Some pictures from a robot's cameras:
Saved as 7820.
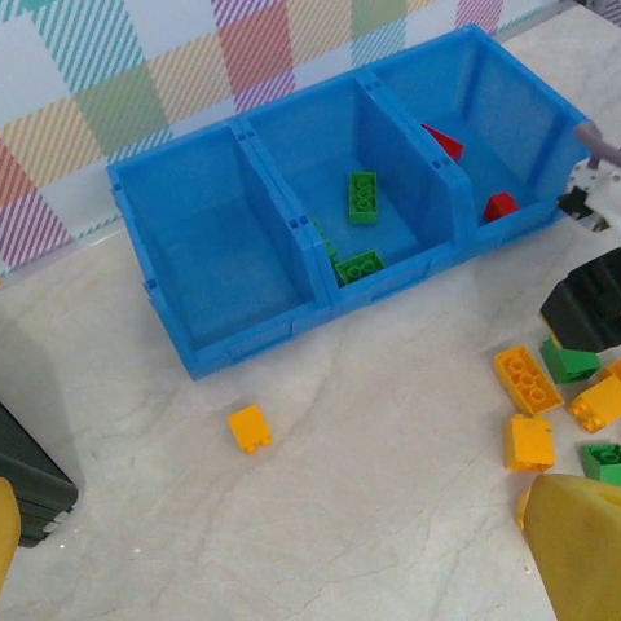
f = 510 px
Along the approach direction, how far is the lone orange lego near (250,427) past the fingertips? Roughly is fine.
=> Approximately 31 cm.
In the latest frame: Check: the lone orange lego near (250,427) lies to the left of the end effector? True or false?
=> True
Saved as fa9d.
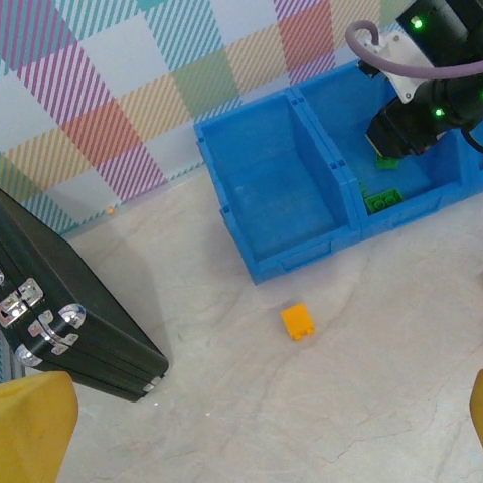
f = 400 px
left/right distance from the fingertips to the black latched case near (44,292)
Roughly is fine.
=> Probably 20 cm left.
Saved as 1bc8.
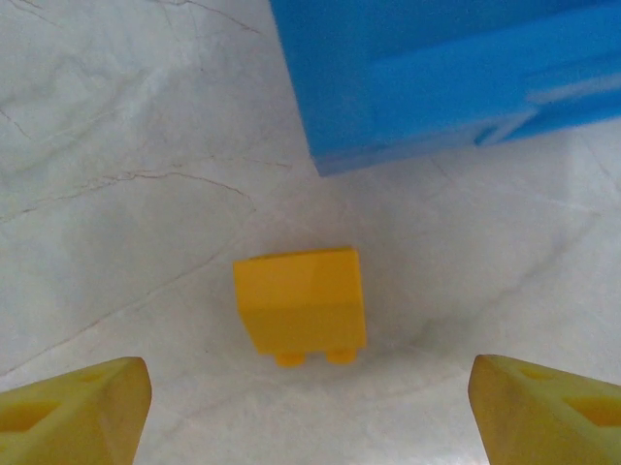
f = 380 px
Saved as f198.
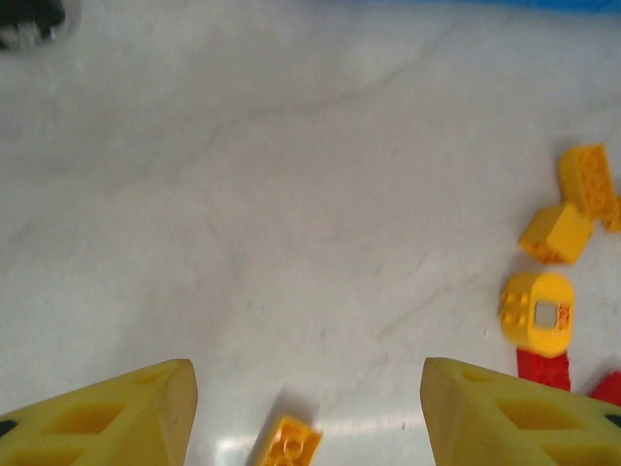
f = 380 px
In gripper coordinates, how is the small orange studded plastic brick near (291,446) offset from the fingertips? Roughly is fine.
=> Move the gripper 1 cm left, 17 cm down and 10 cm forward.
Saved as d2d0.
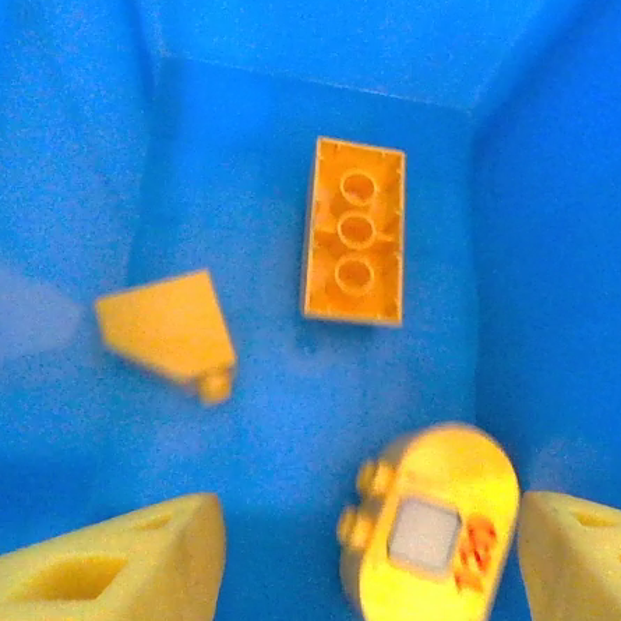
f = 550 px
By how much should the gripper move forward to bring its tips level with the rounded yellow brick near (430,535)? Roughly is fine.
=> I'd say 4 cm.
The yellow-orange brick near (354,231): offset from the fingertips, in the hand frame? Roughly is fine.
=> To get to the yellow-orange brick near (354,231): 0 cm left, 2 cm up and 11 cm forward.
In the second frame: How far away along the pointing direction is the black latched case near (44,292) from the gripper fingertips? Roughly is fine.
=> Roughly 22 cm ahead of the tips.
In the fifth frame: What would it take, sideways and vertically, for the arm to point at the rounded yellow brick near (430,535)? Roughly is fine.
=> 2 cm right and 5 cm down to line up with the rounded yellow brick near (430,535).
